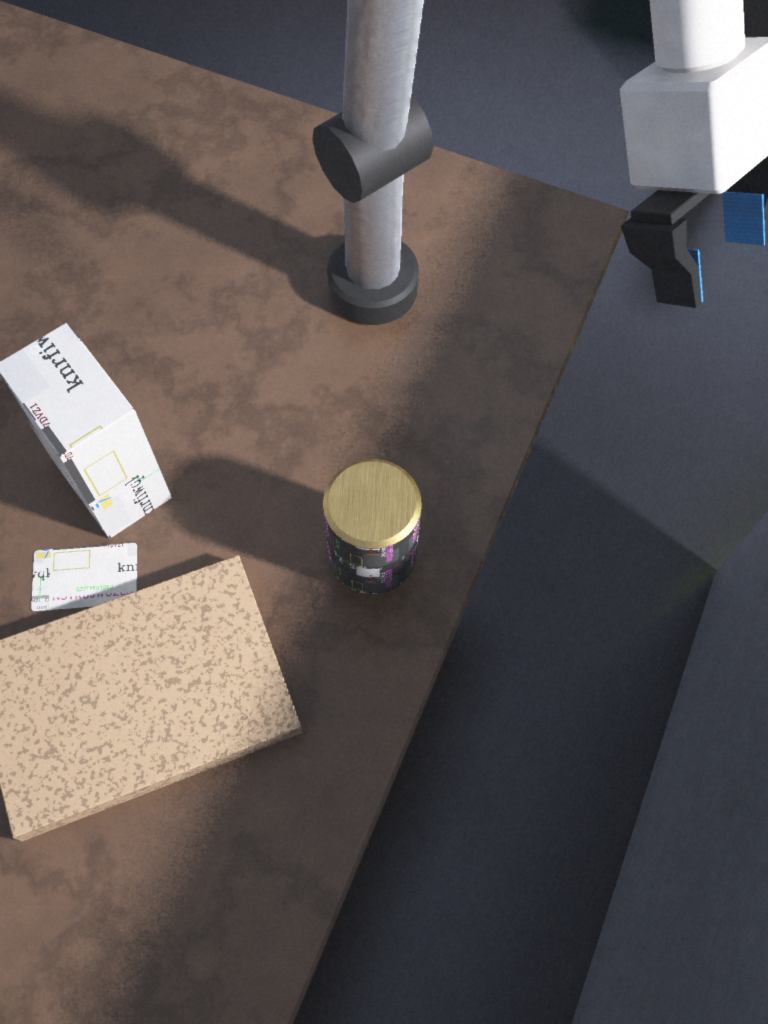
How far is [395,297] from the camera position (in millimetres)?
954

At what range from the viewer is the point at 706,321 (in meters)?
1.849

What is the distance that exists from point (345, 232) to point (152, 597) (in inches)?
13.88

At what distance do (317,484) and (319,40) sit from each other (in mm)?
1509

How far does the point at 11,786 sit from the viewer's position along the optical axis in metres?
0.787

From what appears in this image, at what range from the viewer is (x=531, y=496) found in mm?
1709

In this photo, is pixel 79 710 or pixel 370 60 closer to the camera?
pixel 370 60

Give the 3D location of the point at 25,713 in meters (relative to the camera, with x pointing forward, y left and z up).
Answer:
(0.809, 0.275, -0.155)

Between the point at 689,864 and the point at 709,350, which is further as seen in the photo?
the point at 709,350

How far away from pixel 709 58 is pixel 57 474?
25.01 inches

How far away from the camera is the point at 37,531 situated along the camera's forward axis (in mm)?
896

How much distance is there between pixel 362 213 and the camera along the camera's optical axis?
2.835 feet

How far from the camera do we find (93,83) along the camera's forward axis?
43.31 inches

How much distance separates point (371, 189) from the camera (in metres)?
0.813

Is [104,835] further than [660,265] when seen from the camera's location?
Yes

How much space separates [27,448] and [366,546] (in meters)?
0.346

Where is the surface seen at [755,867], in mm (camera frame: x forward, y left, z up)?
(894, -315, -301)

